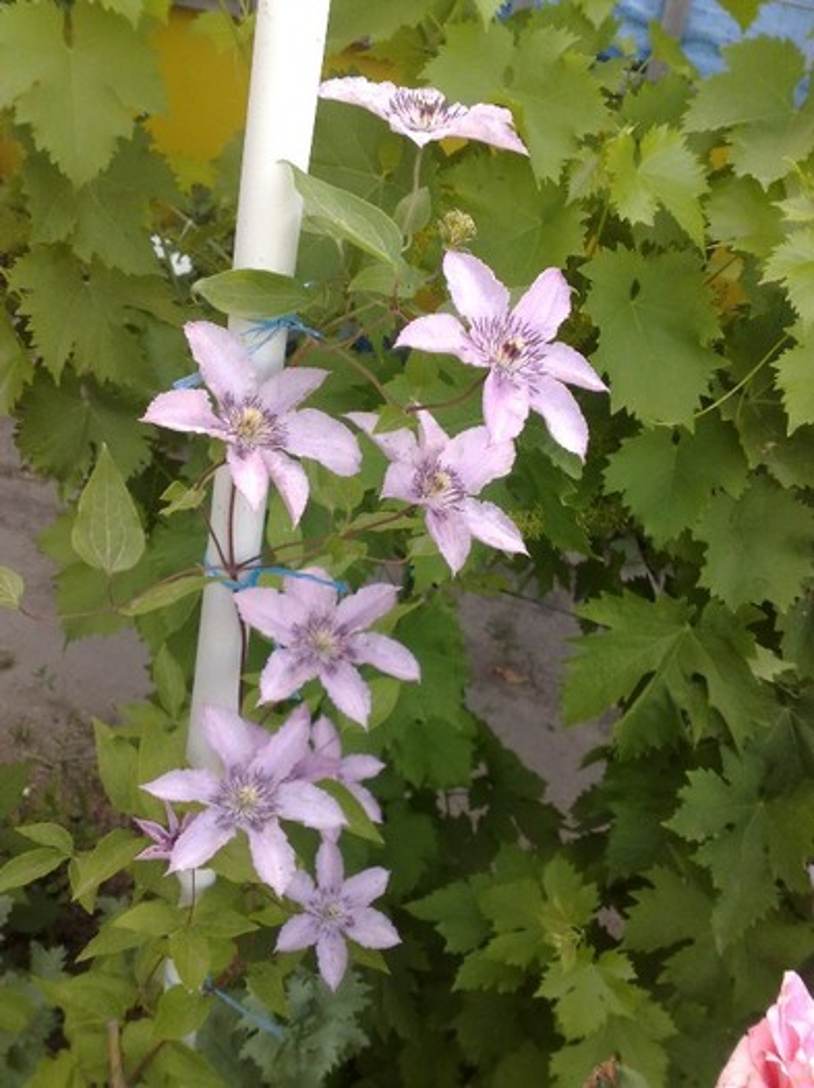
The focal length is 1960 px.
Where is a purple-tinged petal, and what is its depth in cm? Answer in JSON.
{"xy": [560, 415], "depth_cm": 101.3}
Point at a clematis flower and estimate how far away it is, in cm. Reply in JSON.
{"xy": [257, 419], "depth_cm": 104.0}
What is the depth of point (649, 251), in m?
1.422
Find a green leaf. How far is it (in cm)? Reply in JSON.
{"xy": [653, 332], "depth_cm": 137.0}
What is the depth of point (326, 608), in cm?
116.4
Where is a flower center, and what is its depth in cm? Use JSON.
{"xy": [423, 108], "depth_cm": 105.6}
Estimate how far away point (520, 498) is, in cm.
143.9
